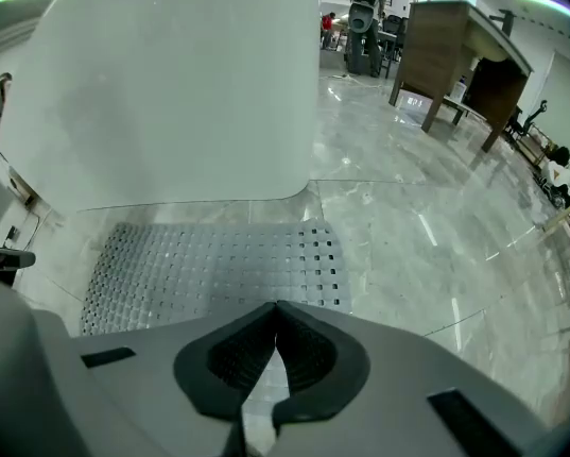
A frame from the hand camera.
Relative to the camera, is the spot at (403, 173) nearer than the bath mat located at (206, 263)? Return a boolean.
False
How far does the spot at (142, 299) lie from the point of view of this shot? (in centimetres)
26
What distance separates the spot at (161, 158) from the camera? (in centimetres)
28
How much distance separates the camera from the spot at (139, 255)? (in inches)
12
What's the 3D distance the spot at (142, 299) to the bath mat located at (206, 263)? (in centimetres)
17
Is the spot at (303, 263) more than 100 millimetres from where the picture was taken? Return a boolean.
True
